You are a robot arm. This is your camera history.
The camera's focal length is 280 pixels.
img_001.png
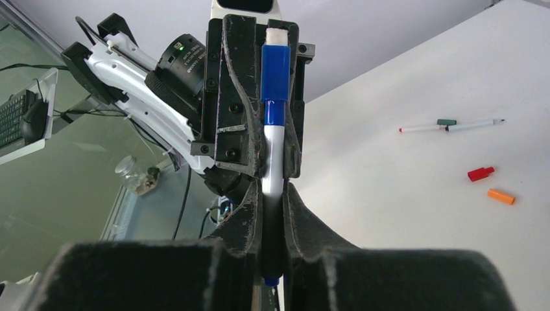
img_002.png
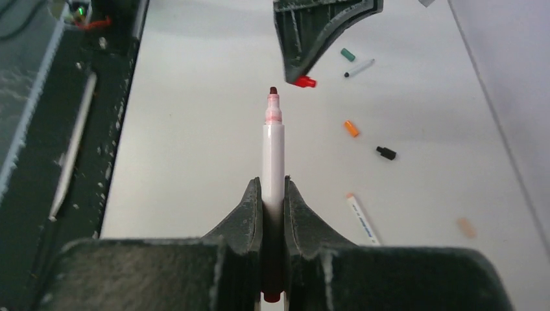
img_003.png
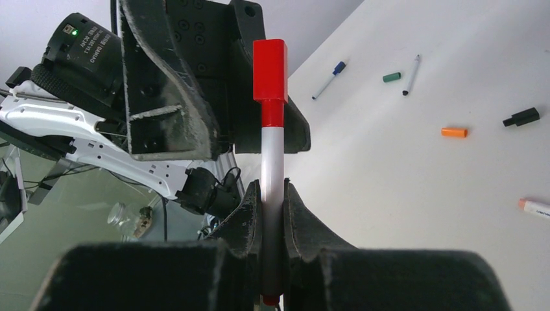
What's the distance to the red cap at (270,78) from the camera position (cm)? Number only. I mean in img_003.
10.9
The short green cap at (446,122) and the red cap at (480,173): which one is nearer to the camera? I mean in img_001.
red cap
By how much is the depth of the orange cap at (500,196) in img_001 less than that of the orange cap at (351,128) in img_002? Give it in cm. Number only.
9.7
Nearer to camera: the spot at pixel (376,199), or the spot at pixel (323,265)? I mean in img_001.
spot at pixel (323,265)
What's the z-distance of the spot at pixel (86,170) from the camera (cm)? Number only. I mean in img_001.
145.1
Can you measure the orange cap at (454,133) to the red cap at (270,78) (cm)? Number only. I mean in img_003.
37.4
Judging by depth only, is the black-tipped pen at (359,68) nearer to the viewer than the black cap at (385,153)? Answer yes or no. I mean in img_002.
no
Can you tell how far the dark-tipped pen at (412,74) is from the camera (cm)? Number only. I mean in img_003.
49.0
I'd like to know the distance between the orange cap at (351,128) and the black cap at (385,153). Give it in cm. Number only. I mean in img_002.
7.3
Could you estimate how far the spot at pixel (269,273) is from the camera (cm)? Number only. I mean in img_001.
10.7
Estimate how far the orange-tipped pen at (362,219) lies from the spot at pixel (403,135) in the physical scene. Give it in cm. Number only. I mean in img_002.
19.2
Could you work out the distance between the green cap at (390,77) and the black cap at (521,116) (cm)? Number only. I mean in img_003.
21.9
